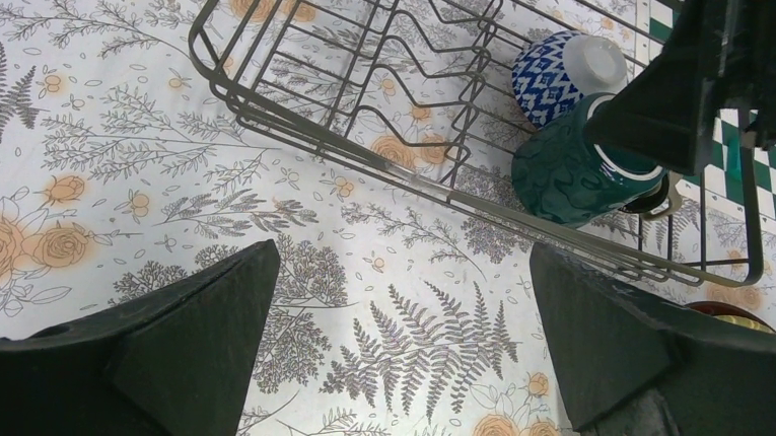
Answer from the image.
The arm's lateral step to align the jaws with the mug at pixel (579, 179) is 12.6 cm to the right.
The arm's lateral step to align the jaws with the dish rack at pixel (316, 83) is 7.6 cm to the left.
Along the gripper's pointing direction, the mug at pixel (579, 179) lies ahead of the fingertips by 12.9 cm.
